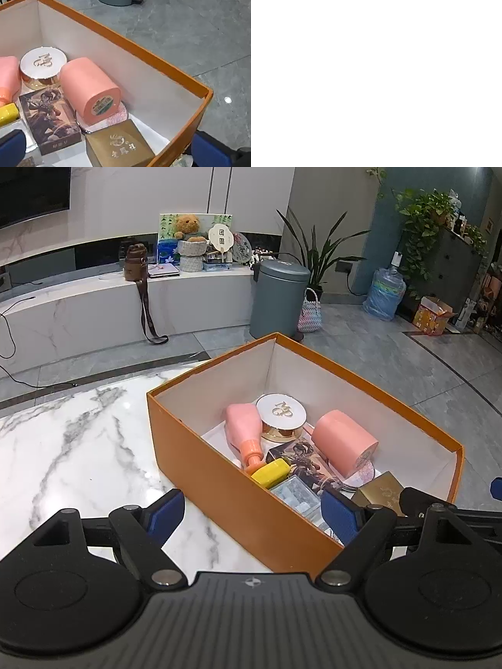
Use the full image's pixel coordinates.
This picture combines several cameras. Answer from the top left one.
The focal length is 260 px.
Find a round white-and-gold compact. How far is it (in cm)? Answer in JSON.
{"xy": [43, 65], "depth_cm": 37.0}
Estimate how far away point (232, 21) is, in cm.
139.9
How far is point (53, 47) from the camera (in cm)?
41.4
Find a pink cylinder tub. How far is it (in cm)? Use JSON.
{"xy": [89, 91], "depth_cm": 29.0}
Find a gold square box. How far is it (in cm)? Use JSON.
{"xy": [119, 158], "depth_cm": 25.3}
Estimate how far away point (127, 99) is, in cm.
34.1
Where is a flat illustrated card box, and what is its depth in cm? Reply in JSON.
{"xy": [50, 119], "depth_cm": 30.9}
